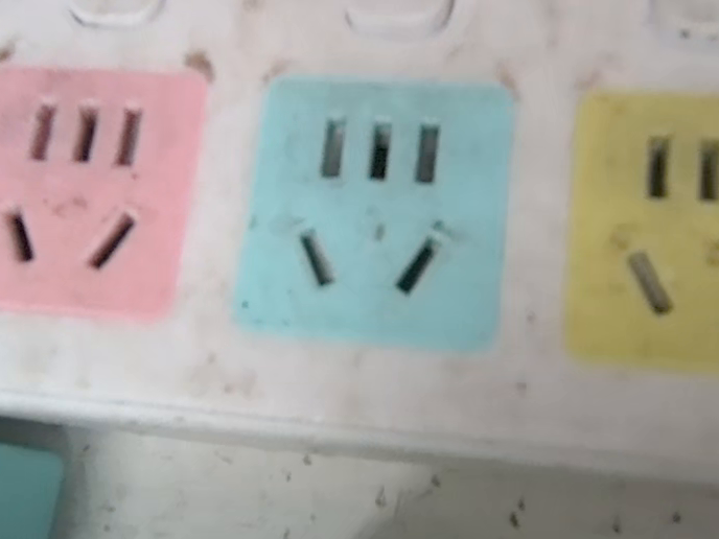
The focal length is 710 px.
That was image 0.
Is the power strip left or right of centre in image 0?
right
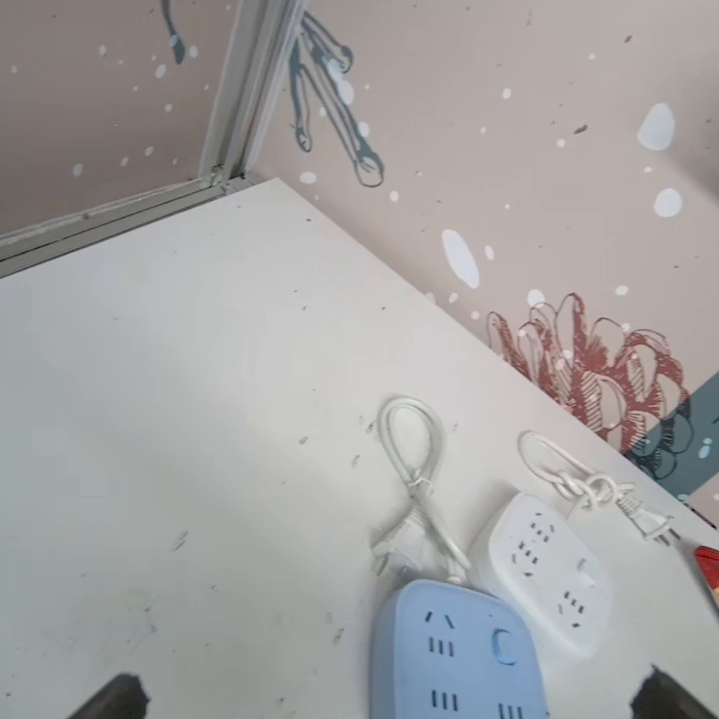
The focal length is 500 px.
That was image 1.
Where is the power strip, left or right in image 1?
right
